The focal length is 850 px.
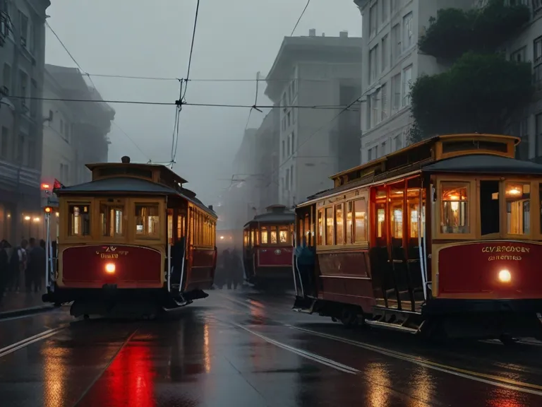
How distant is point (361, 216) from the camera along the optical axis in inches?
630

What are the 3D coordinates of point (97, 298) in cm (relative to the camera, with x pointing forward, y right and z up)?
(1885, -385, -210)

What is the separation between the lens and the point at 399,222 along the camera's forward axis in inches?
602

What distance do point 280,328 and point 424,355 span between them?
5634 millimetres

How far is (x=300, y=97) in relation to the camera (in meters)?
65.2

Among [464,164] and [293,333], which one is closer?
[464,164]

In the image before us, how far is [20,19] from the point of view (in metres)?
43.4

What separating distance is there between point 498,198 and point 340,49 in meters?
54.7

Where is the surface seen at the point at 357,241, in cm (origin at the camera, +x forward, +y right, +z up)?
(1622, 165, -72)

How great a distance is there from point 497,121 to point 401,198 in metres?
20.3

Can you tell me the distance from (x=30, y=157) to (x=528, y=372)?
3957 cm

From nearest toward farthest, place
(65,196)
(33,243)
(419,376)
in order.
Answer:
(419,376) → (65,196) → (33,243)

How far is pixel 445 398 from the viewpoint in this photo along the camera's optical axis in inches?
332

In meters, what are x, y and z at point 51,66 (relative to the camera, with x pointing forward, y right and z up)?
(69.81, -17.93, 11.17)

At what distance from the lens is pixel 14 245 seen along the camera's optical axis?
42.8m

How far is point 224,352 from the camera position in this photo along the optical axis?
12922 mm

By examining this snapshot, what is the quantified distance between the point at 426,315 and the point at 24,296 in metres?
19.7

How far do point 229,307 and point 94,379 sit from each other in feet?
54.4

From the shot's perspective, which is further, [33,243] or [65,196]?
[33,243]

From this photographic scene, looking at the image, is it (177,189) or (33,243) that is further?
(33,243)

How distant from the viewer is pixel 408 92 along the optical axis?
41216 millimetres

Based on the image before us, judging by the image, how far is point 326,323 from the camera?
20.7 meters

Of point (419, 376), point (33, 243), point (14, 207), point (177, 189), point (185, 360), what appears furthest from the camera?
point (14, 207)
